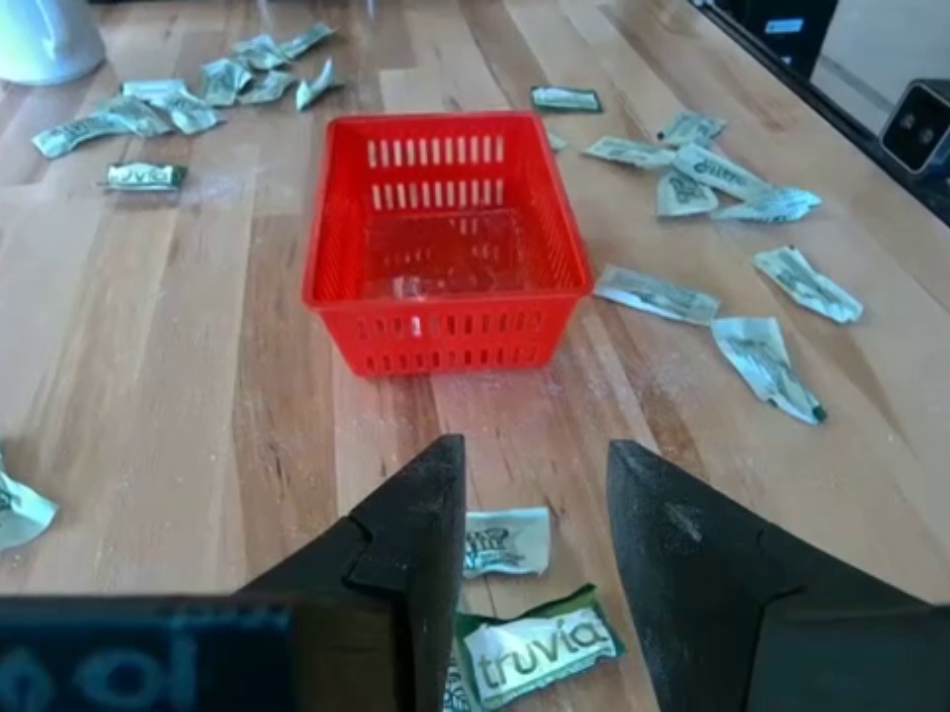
Which is closer to the gripper's jaws: the green sachet located at (x=525, y=651), or the red basket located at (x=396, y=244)? Tell me briefly. Answer: The closer one is the green sachet.
